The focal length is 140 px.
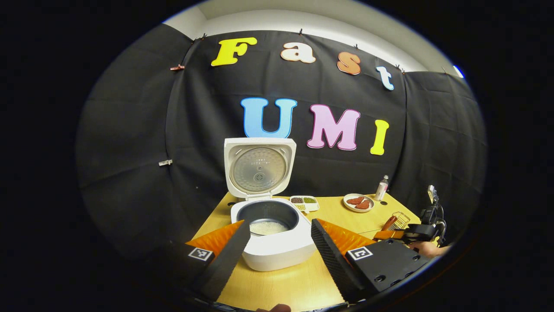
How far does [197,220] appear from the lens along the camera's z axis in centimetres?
86.7

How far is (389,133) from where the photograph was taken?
0.827m

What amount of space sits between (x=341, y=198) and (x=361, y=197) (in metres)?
0.143

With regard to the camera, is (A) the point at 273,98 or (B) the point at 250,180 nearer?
(B) the point at 250,180

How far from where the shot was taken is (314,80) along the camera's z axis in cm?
72.4

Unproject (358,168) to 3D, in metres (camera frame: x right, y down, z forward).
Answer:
(0.588, 0.087, 0.881)

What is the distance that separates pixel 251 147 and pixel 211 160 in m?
0.517

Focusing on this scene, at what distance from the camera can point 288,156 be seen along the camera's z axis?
0.483 metres

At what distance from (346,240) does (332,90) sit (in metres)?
0.920

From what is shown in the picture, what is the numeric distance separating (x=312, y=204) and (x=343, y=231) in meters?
0.664

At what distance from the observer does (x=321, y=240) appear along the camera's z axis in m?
0.101

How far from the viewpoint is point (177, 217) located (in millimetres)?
721

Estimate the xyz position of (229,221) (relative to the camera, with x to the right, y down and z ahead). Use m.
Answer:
(-0.220, 0.324, 0.542)

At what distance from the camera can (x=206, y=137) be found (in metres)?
0.770

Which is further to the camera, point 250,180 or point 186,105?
point 186,105

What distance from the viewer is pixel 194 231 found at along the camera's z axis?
82.7 centimetres

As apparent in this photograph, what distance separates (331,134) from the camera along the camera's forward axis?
81.6 centimetres

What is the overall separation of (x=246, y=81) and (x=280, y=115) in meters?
0.324

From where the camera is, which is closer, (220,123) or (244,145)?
(244,145)

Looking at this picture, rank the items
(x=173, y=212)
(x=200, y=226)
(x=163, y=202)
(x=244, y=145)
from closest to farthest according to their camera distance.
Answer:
(x=244, y=145) < (x=163, y=202) < (x=173, y=212) < (x=200, y=226)

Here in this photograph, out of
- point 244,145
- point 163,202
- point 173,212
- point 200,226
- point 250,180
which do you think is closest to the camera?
point 244,145

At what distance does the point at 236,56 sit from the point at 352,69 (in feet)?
2.659

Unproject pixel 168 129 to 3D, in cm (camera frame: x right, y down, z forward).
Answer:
(-71.5, -21.4, 67.8)
